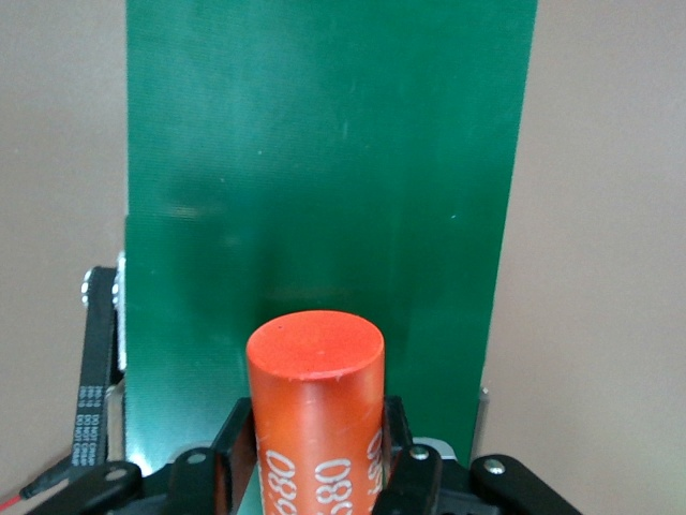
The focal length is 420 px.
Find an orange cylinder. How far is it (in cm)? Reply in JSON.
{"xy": [315, 362], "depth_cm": 12.6}
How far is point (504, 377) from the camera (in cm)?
27.0
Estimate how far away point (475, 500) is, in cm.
10.3
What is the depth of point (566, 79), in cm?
24.2
